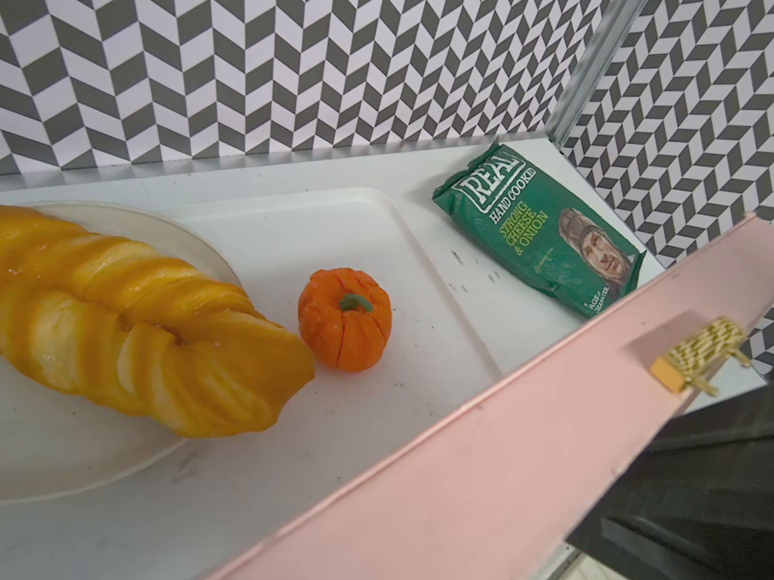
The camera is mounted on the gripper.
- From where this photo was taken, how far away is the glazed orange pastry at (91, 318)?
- It's about 23.7 cm away.
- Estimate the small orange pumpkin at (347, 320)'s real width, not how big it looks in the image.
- 7.0 cm or so.
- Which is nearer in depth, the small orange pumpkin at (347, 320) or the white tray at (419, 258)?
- The small orange pumpkin, I think.
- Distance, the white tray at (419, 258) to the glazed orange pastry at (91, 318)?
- Around 27.9 cm.
